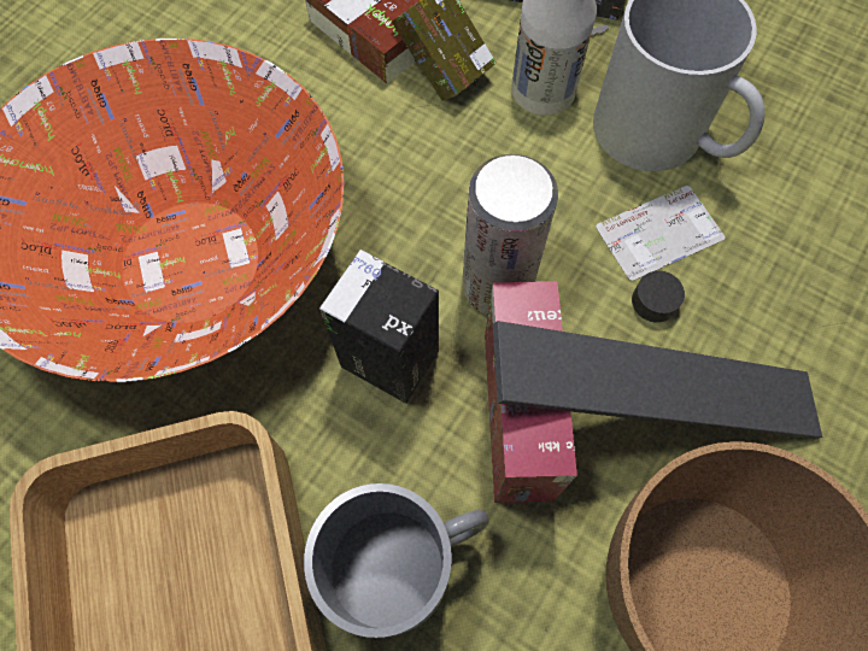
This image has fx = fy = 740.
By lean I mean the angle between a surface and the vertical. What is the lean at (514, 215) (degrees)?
88
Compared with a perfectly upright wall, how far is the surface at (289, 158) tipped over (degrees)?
38
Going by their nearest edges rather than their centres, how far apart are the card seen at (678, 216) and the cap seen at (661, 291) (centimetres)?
0.5
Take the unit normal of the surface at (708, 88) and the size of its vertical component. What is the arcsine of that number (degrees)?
0
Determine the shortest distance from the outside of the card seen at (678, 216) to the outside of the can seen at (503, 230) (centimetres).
6.6
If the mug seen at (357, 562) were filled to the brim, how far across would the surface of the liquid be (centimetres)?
7.2
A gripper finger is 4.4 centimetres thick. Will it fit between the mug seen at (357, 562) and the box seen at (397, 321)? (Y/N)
Y
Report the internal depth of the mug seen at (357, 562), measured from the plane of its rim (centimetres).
8.0
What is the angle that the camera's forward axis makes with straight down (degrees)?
22
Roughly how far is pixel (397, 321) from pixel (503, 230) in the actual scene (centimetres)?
8.1
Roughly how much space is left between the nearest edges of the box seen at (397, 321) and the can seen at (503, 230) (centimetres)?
4.3
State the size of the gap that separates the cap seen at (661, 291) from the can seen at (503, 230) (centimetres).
7.4
